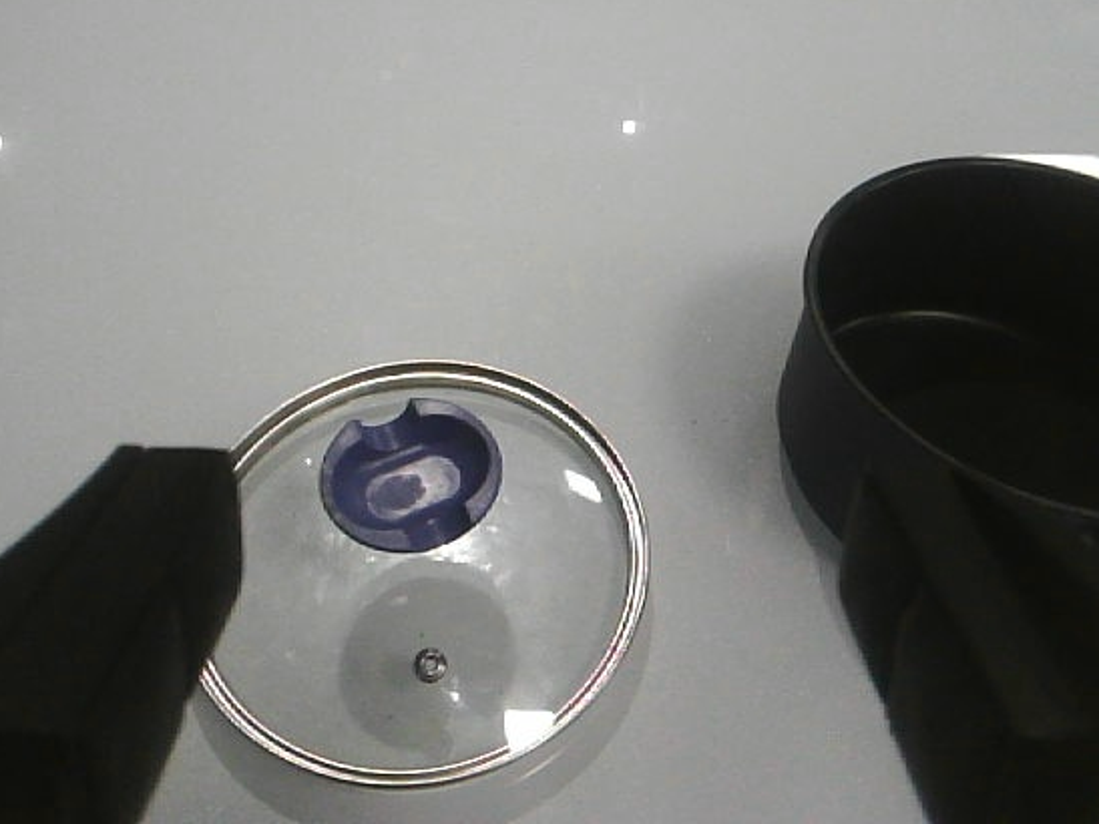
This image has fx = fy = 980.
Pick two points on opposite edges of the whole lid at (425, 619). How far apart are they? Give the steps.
Actual span ≈ 16.9 cm
Opposite edges: (402, 784), (461, 364)
Span in pixels = √((461 - 402)² + (784 - 364)²) = 424 px
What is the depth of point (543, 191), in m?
0.521
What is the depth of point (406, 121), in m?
0.560
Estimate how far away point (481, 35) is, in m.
0.623
